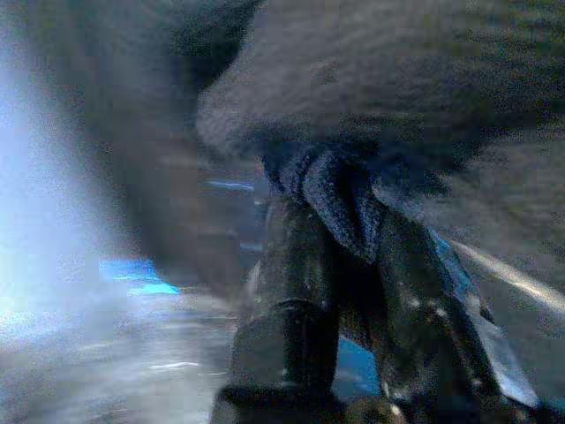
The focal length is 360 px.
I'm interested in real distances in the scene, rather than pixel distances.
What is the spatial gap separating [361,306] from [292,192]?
2.6 cm

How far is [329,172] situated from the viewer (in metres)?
0.062

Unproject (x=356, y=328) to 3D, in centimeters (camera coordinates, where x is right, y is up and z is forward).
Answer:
(1.5, -2.4, 7.0)

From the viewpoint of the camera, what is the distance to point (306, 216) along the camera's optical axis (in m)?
0.063

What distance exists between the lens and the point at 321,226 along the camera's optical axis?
63 millimetres

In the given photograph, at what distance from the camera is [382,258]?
63 millimetres

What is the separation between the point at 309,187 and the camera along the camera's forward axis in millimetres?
64

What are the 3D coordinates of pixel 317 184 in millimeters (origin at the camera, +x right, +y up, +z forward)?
(6, 4, 62)

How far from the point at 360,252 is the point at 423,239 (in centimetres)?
1.1

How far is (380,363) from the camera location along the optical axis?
6.1 centimetres

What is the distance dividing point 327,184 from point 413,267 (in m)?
0.020

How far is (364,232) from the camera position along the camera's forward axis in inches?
2.53

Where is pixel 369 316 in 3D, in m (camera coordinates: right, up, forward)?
(0.017, -0.021, 0.067)

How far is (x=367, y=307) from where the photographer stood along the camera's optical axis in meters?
0.067

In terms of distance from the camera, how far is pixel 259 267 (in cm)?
6.3
